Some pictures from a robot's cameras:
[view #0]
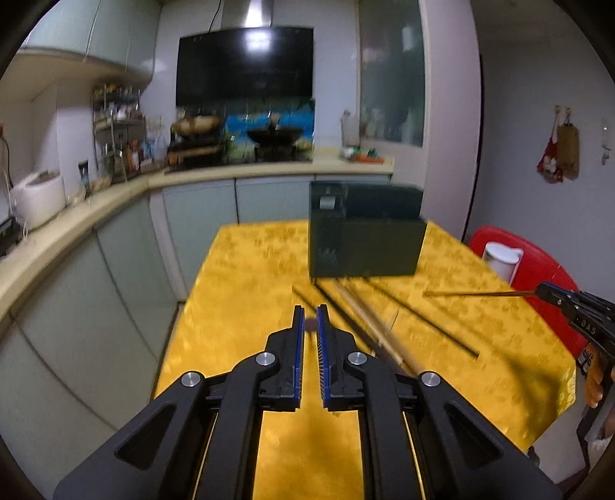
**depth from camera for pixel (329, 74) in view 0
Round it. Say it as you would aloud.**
forty-nine inches

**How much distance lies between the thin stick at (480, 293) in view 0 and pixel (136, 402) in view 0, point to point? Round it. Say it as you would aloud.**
forty-four inches

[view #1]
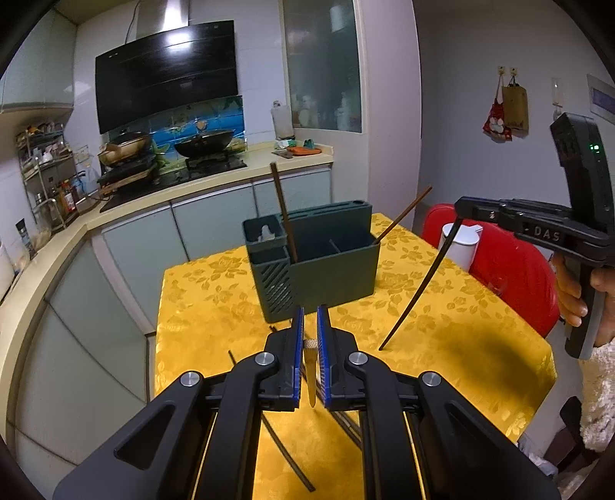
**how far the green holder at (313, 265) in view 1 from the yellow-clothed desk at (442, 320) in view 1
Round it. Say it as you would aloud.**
ten inches

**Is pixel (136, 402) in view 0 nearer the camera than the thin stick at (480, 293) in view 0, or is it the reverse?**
the thin stick at (480, 293) in view 0

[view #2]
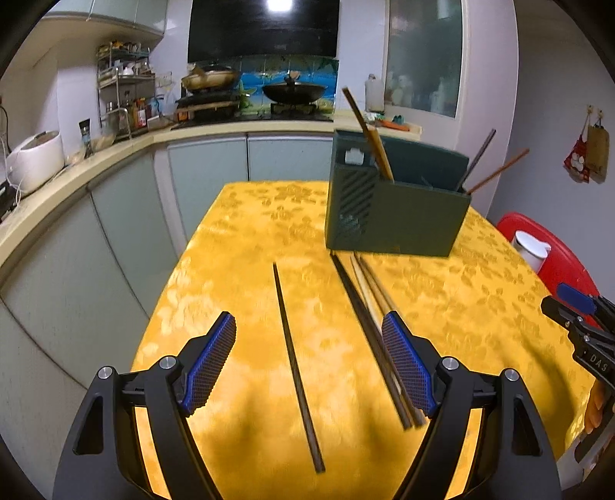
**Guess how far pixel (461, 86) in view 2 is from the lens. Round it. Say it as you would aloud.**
twenty-one inches

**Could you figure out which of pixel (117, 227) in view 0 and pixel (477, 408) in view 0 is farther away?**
pixel (117, 227) in view 0

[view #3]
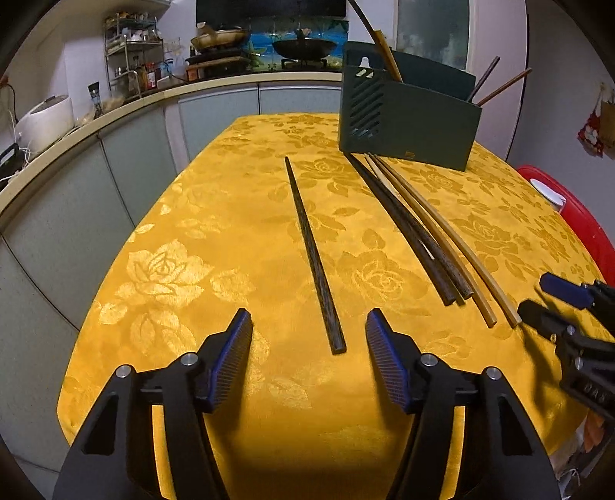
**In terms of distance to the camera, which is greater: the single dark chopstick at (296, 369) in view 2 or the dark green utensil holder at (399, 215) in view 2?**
the dark green utensil holder

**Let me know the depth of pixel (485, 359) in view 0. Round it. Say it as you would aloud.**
ten inches

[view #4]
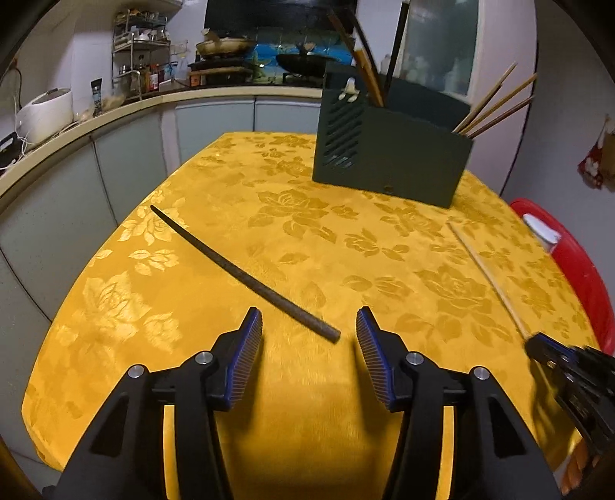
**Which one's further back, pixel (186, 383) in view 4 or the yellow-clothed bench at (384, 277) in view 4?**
the yellow-clothed bench at (384, 277) in view 4

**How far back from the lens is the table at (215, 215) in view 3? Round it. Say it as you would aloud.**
eight inches

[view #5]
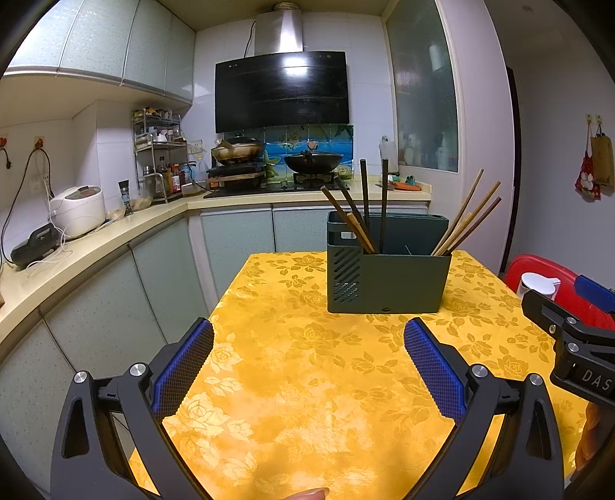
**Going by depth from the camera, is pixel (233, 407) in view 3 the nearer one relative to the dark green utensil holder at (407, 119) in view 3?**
yes

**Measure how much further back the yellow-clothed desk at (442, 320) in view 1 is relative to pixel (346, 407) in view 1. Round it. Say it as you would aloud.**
twelve inches

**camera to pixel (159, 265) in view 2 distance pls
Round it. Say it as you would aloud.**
thirty-eight inches

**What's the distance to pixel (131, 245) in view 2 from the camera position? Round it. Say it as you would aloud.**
twenty-eight inches

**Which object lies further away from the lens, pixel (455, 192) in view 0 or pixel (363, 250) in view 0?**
pixel (455, 192) in view 0

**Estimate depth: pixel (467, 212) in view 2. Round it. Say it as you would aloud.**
twenty inches

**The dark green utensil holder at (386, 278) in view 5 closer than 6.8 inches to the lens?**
no

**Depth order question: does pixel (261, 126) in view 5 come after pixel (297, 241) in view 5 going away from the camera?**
yes

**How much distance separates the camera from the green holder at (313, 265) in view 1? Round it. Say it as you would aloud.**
fourteen inches

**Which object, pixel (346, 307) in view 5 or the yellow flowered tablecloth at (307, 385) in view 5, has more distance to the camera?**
pixel (346, 307) in view 5

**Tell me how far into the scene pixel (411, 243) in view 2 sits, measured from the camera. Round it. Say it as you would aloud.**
thirteen inches

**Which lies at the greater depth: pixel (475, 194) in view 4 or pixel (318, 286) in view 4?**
pixel (475, 194) in view 4

